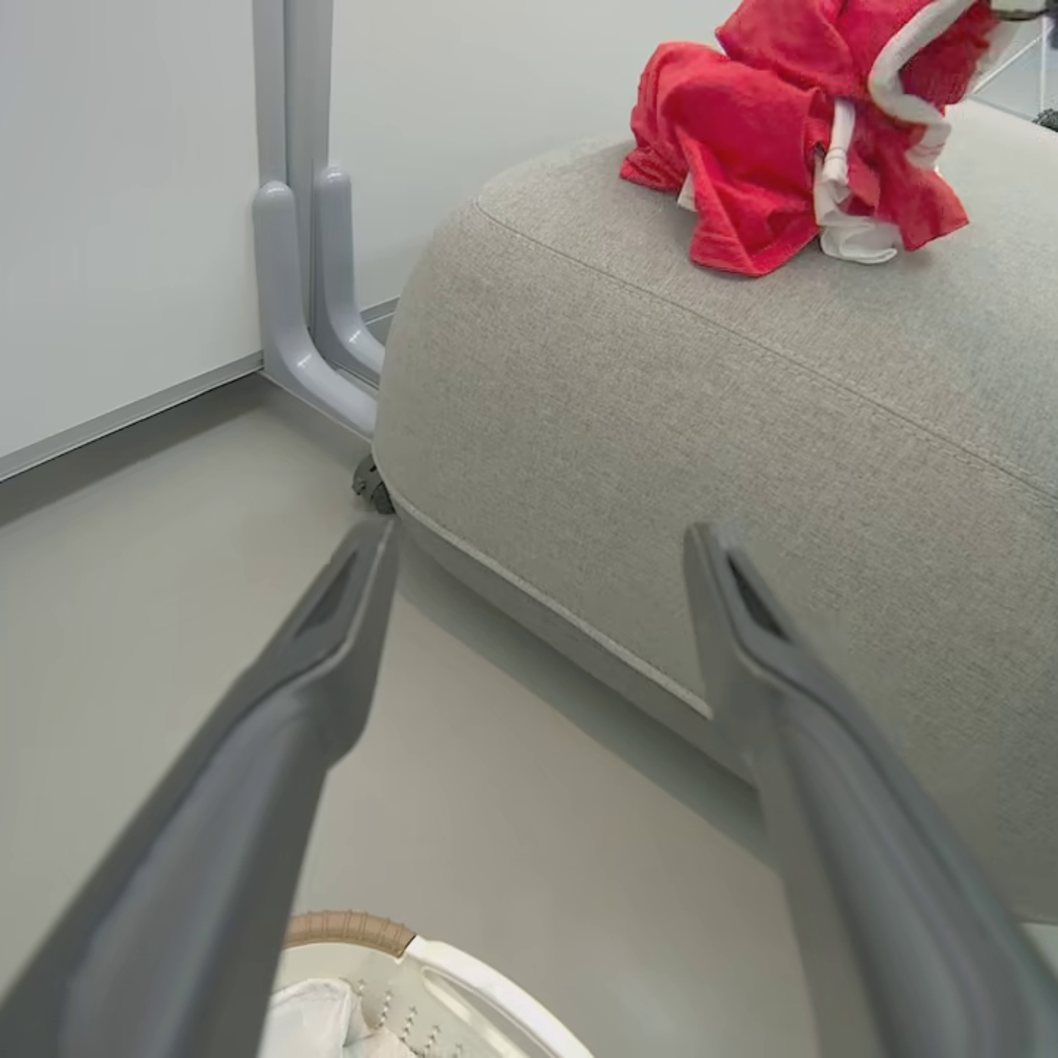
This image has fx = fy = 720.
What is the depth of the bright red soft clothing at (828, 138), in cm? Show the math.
Physical span: about 16.5 cm
Opposite edges: (635, 138), (947, 138)
Span in pixels = 947 - 635 = 312 px
Depth = focal length * physical span / span in pixels = 720 * 16.5 / 312 = 38.1 cm
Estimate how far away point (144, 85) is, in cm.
48.1
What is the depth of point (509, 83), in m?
0.79
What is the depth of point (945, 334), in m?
0.36
